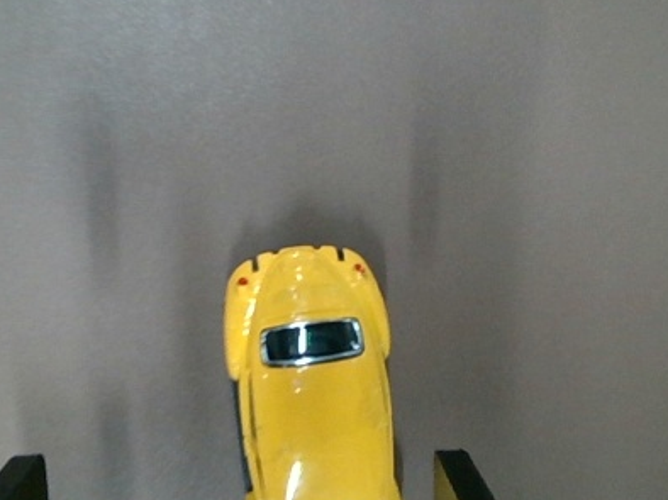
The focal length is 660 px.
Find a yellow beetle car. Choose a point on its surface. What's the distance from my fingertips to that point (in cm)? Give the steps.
Where the fingertips would meet: pixel (243, 461), depth ≈ 16.4 cm
Yellow beetle car: pixel (304, 314), depth ≈ 17.8 cm
Ahead = object depth − fingertip depth = 17.8 − 16.4 = 1.4 cm
Right of the fingertips ≈ 1.5 cm
Down from the fingertips ≈ -3.5 cm
Total distance = √(ahead² + right² + down²) = √(1.4² + 1.5² + (-3.5)²) = 4.1 cm
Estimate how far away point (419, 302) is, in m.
0.21
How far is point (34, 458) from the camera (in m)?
0.14
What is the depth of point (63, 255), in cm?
19.7
